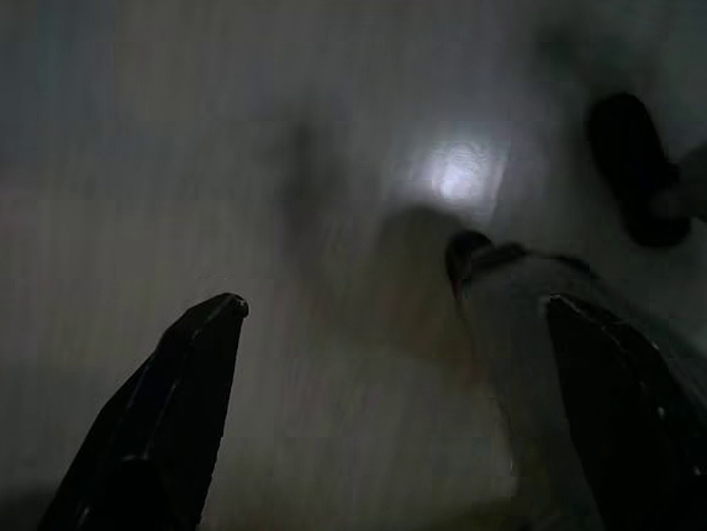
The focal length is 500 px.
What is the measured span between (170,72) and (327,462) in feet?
1.60

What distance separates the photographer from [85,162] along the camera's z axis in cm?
56.4

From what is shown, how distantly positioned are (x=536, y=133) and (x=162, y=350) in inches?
21.86

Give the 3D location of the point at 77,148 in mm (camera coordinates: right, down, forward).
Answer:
(-310, -131, 562)

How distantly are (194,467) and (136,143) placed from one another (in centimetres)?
54.6

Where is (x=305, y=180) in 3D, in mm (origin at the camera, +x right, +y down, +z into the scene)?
(-54, -95, 566)

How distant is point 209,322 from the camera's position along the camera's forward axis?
91 millimetres

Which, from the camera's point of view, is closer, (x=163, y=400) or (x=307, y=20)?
(x=163, y=400)

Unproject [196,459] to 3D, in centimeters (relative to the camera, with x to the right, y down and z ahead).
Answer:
(-2.6, 3.2, 8.3)

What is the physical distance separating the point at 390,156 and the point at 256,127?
15.3cm

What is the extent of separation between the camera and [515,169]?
565mm

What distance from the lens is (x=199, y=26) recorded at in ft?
1.77

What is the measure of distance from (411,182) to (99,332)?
15.96 inches

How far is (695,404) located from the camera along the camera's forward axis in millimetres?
75

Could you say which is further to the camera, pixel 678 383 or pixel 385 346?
pixel 385 346

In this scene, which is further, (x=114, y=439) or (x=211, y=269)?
(x=211, y=269)

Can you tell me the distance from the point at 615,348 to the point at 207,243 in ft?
1.75

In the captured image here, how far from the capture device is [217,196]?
22.34 inches

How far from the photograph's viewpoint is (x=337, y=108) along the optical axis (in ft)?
1.82

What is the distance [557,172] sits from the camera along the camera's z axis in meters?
0.56

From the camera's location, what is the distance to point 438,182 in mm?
567
